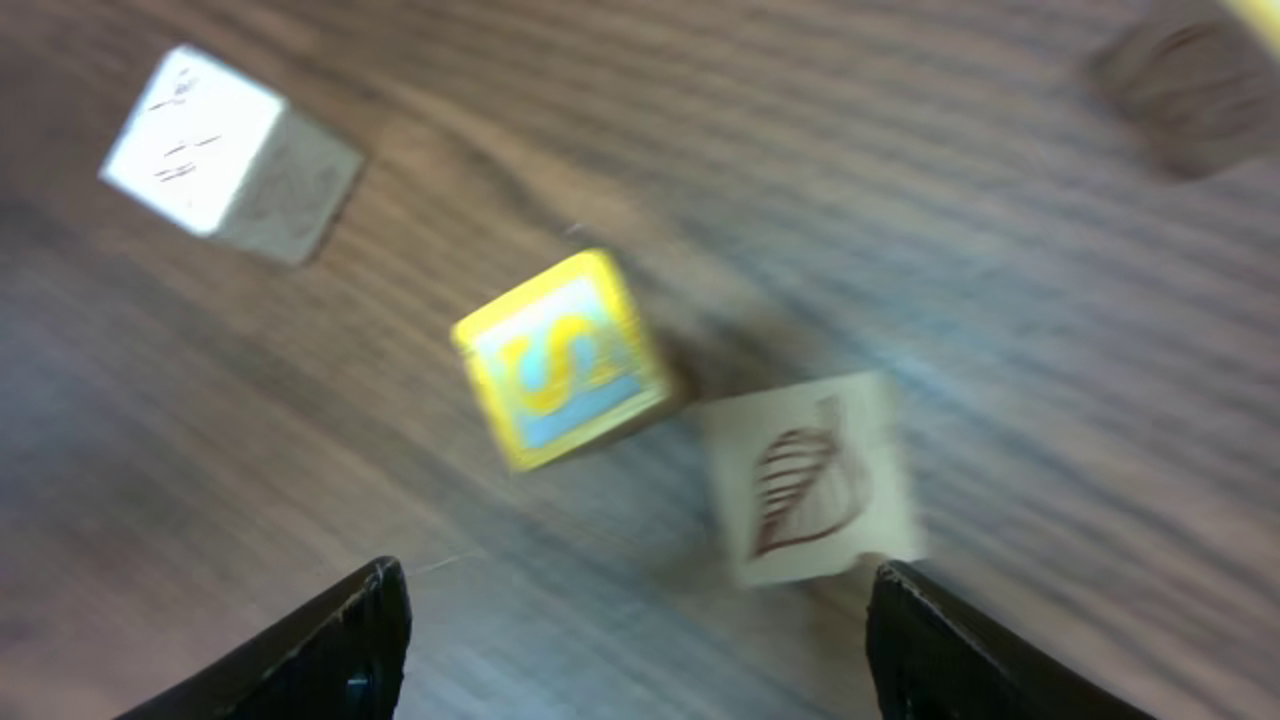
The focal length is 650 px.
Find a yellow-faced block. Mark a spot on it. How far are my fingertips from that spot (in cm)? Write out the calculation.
Where the fingertips would meet: pixel (633, 595), depth ~ 9.5 cm
Yellow-faced block: pixel (571, 379), depth ~ 11.0 cm
Ahead = object depth - fingertip depth = 11.0 - 9.5 = 1.5 cm
Right of the fingertips ~ -1.1 cm
Down from the fingertips ~ -3.1 cm
Straight-line distance = sqrt(ahead**2 + right**2 + down**2) = sqrt(1.5**2 + (-1.1)**2 + (-3.1)**2) = 3.6 cm
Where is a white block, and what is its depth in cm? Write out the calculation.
Position in the image: (221, 159)
Edge pixels: (194, 232), (273, 93)
Span in the image = sqrt((273 - 194)**2 + (232 - 93)**2) = 160 px
Actual span ~ 3.1 cm
Distance from the camera = focal length * actual span / span in the image = 650 * 3.1 / 160 = 12.6 cm
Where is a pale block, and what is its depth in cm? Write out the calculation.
Position in the image: (811, 489)
Edge pixels: (714, 499), (902, 463)
Span in the image = sqrt((902 - 714)**2 + (499 - 463)**2) = 191 px
Actual span ~ 3.0 cm
Distance from the camera = focal length * actual span / span in the image = 650 * 3.0 / 191 = 10.2 cm
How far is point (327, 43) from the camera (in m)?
0.160
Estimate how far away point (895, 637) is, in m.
0.086
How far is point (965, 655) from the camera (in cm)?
6.8
